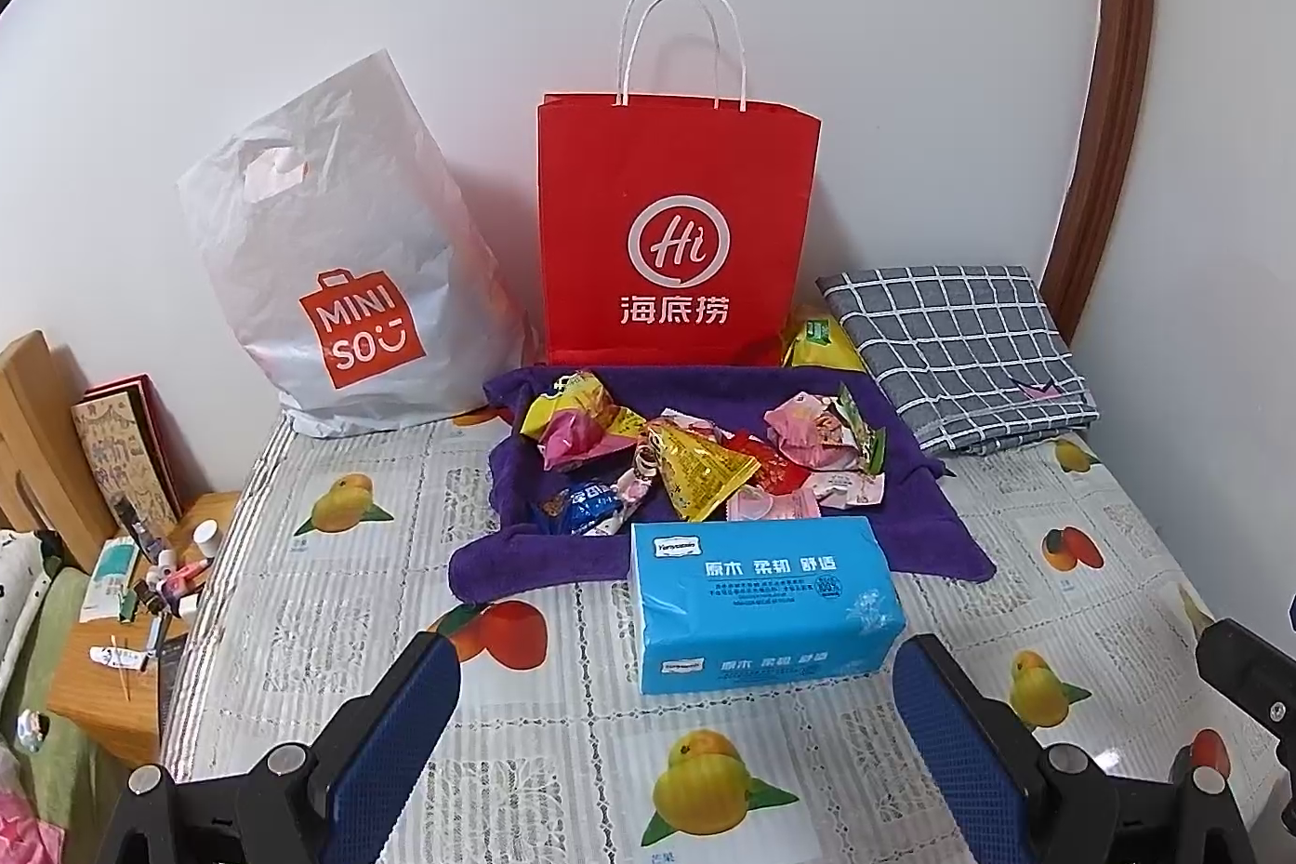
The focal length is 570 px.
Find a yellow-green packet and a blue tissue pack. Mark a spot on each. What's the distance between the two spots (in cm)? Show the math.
Yellow-green packet: pixel (817, 343), depth ≈ 55.4 cm
Blue tissue pack: pixel (766, 604), depth ≈ 30.6 cm
Offset across the image ≈ 22.7 cm
Depth offset = 55.4 - 30.6 = 24.8 cm
Distance = √(offset across the image² + depth offset²) = √(22.7² + 24.8²) = 33.6 cm
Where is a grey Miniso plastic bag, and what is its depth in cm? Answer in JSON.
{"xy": [352, 283], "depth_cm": 36.9}
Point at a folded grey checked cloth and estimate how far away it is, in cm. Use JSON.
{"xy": [961, 352], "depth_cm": 57.4}
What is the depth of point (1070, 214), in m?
0.59
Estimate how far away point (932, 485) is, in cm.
42.9
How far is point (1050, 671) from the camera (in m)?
0.34
